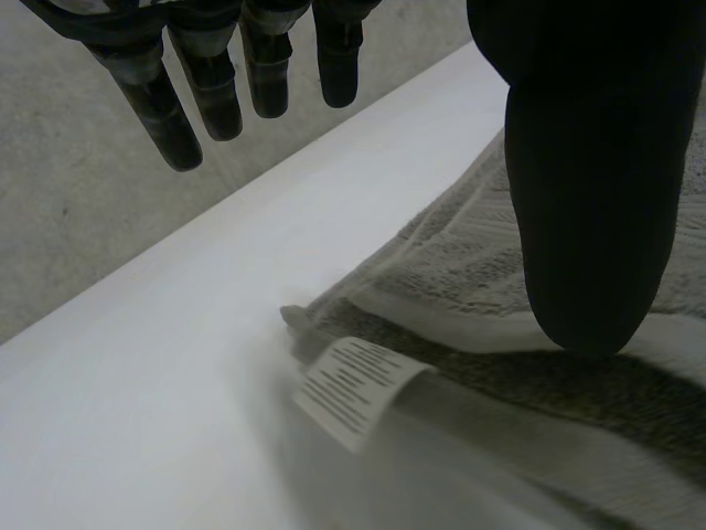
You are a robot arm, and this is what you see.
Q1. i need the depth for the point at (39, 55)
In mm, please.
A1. approximately 519 mm

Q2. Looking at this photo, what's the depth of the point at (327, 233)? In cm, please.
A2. approximately 38.1 cm

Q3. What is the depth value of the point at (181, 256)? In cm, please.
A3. approximately 52.1 cm

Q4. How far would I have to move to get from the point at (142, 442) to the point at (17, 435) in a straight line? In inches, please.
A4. approximately 6.2 in

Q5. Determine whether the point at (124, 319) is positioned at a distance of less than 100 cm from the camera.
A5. yes

